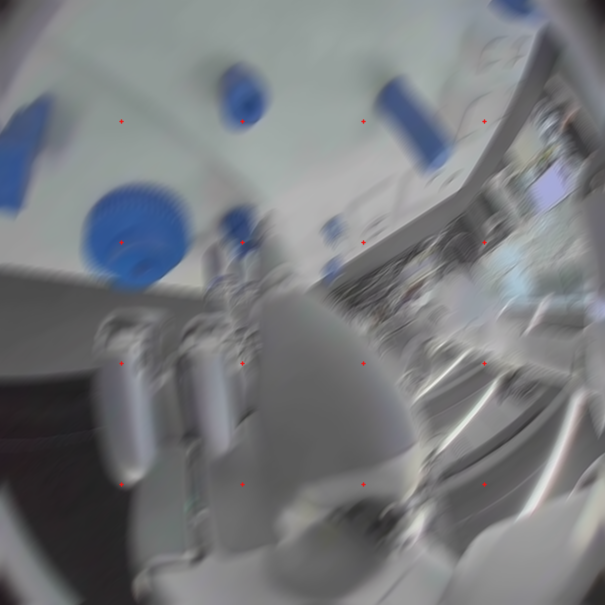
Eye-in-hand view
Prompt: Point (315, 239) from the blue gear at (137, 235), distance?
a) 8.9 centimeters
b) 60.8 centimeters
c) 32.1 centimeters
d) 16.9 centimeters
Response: d

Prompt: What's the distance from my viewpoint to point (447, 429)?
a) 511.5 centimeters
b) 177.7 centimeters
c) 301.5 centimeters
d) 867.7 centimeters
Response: c

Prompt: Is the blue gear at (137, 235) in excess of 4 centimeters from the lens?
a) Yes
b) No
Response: a

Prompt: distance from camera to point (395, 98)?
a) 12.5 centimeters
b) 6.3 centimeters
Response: b

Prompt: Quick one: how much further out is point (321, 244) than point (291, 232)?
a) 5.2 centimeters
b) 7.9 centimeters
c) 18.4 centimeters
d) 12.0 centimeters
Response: a

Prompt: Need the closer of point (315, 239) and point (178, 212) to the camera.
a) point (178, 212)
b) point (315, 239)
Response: a

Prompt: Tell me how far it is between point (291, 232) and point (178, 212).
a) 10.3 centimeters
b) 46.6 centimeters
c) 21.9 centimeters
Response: a

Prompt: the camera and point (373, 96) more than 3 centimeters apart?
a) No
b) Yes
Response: b

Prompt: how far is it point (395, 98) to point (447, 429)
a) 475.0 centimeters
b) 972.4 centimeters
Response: a

